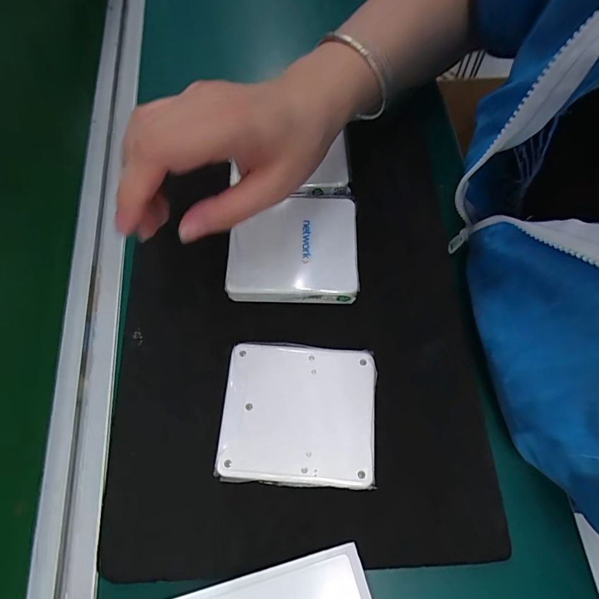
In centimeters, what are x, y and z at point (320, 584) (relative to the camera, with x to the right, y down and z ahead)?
(1.2, 16.1, 22.4)

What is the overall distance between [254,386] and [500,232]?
182 mm

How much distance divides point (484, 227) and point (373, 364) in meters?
0.114

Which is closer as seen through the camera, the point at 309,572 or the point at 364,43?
the point at 309,572

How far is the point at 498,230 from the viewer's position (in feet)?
0.804

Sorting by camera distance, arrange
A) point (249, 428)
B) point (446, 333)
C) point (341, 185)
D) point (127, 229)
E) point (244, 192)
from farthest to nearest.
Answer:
point (341, 185) > point (446, 333) > point (249, 428) > point (244, 192) > point (127, 229)

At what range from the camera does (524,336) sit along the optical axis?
233 millimetres

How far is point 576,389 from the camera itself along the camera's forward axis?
0.202 m

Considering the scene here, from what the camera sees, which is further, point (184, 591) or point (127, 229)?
point (184, 591)

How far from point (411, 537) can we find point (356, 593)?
0.046 metres

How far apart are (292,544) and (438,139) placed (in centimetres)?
36.3

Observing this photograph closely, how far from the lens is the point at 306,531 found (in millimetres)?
241

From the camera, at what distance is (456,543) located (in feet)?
0.781

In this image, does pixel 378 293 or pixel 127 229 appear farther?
pixel 378 293

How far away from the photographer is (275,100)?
215 mm

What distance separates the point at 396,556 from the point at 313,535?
0.167ft

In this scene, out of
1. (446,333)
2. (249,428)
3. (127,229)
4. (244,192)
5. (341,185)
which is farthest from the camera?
(341,185)

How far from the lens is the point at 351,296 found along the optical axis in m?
0.283

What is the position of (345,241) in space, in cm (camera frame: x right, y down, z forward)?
(3.4, -4.3, 29.9)

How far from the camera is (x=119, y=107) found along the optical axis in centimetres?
35.8

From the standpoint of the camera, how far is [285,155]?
0.220 meters

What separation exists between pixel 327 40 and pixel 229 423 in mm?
256

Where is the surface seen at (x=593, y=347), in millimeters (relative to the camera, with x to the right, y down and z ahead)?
(145, 24, 195)
